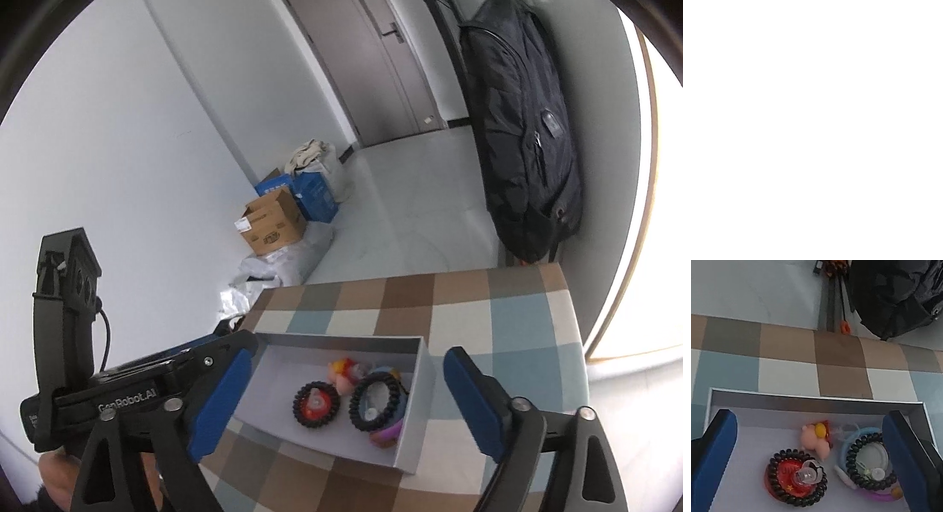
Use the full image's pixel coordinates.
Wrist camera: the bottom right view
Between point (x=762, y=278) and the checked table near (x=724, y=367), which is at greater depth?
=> point (x=762, y=278)
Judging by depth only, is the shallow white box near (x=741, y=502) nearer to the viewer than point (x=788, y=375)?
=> yes
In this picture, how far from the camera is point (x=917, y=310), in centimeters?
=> roughly 45.8 centimeters
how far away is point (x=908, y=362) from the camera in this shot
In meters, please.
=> roughly 0.337 meters
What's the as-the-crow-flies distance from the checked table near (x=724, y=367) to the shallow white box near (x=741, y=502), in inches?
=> roughly 5.3 inches
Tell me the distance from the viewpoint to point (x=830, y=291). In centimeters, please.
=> roughly 102.3 centimeters
